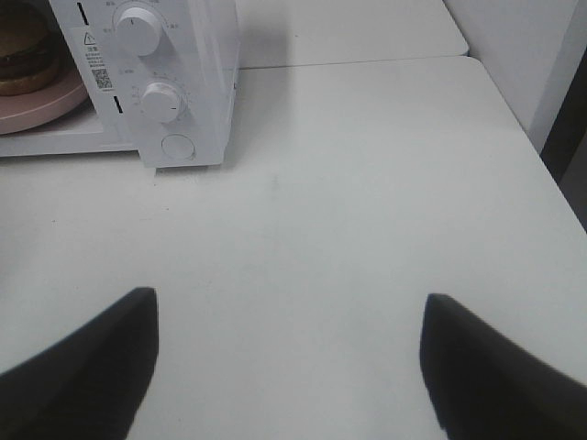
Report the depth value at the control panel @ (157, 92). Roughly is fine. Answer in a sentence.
The picture puts the control panel @ (157, 92) at a depth of 436 millimeters.
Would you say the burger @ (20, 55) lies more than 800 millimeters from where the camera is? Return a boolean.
false
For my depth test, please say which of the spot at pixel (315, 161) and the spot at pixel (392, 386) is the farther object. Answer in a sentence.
Of the spot at pixel (315, 161) and the spot at pixel (392, 386), the one with the larger depth is the spot at pixel (315, 161).
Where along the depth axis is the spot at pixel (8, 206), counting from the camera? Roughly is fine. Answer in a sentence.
The camera is separated from the spot at pixel (8, 206) by 518 millimeters.
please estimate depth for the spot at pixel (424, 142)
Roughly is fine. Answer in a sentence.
The distance between the lens and the spot at pixel (424, 142) is 553 millimeters.
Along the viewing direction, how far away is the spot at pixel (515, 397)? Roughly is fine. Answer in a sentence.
The picture puts the spot at pixel (515, 397) at a depth of 80 millimeters.
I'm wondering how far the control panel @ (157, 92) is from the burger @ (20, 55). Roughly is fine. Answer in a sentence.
In the real scene, the burger @ (20, 55) and the control panel @ (157, 92) are separated by 223 millimeters, point to point.
